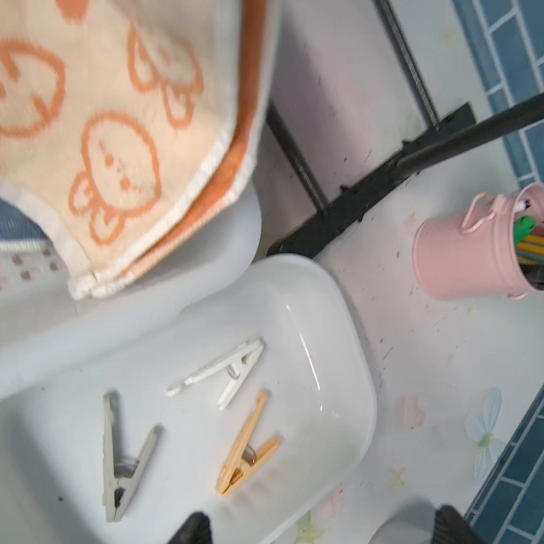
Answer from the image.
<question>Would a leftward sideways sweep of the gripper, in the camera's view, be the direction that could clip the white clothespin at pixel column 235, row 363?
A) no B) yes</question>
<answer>B</answer>
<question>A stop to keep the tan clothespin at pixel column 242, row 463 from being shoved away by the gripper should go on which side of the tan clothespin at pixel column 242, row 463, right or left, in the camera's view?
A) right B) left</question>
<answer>B</answer>
